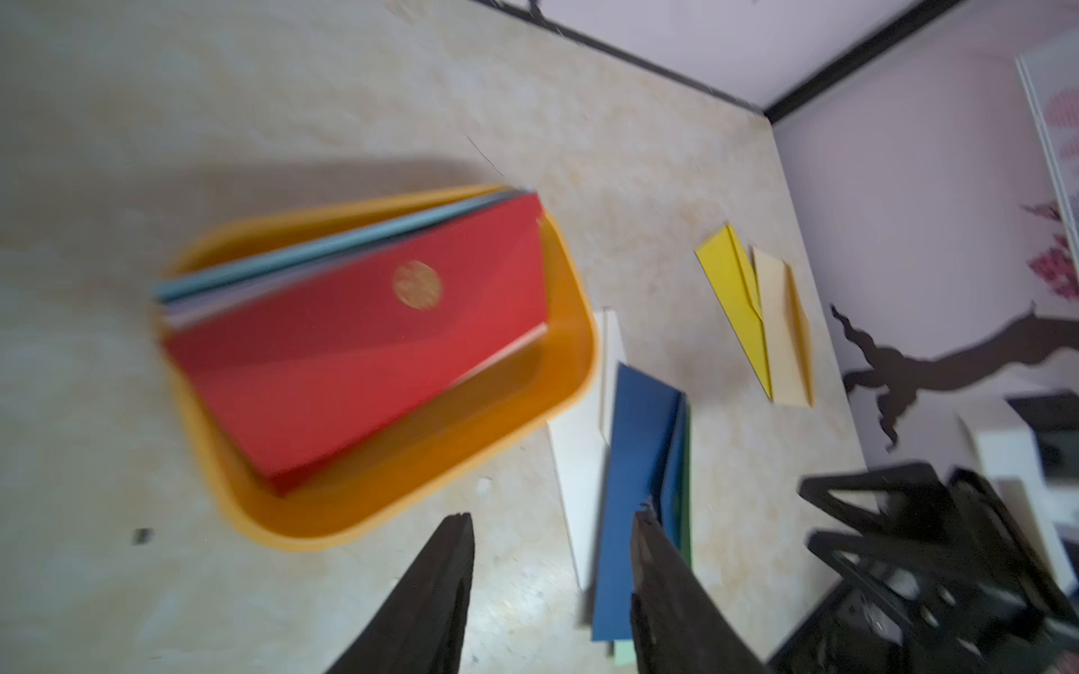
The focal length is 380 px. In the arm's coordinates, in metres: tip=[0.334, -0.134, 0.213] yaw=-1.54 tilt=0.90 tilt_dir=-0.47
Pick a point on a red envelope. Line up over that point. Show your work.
Red envelope: pixel (316, 363)
Where the gripper would land: (414, 484)
Gap right in the image ≈ -0.056 m
Gap up in the image ≈ 0.058 m
Image right, in the arm's axes = (cos(yaw), sin(yaw)) = (cos(-1.54), sin(-1.54)) = (0.031, -1.000)
Image up, in the arm's axes = (-sin(yaw), cos(yaw)) = (1.000, 0.031)
Move = gap right × image right + gap up × image up = -0.056 × (0.031, -1.000) + 0.058 × (1.000, 0.031) = (0.056, 0.058) m
New position = tip + move = (0.334, -0.134) + (0.056, 0.058) = (0.390, -0.076) m
Distance to move = √(0.056² + 0.058²) = 0.081 m
Lined up before moving (within 0.02 m)? 0.081 ≥ 0.02, so no
